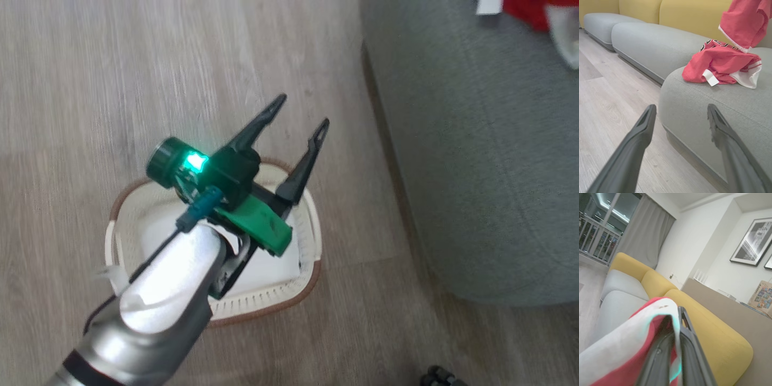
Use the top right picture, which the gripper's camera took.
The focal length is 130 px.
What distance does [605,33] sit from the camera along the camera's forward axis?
5.084 feet

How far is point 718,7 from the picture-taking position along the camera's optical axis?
1.100m

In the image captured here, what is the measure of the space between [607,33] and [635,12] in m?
0.797

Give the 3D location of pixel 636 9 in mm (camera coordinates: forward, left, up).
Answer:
(1992, 597, 1333)

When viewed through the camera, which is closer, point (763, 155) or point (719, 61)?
point (763, 155)

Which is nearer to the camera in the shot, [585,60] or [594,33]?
[585,60]

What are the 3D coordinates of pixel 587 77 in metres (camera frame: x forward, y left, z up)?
(1.115, 0.727, 0.157)

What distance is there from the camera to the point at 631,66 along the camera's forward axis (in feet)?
4.527

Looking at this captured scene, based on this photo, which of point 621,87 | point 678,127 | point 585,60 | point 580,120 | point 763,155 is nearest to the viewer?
point 763,155

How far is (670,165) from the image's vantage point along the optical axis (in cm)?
55.9

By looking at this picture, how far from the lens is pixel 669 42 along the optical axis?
2.902ft

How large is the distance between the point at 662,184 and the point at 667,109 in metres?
0.279

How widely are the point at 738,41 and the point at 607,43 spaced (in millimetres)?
1664

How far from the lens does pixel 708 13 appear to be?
1.165 metres

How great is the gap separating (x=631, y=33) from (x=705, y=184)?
1240 mm

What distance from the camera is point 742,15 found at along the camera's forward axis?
12.87 inches

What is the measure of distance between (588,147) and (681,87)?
1.639ft

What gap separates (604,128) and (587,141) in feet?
0.302

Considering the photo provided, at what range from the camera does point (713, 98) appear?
38.6 cm

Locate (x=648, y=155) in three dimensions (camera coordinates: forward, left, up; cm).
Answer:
(58.9, 12.0, -25.8)

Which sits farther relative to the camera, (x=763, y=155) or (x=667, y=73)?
(x=667, y=73)

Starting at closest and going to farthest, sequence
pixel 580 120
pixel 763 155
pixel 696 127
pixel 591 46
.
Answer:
pixel 763 155 < pixel 696 127 < pixel 580 120 < pixel 591 46

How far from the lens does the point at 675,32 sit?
116.3 cm
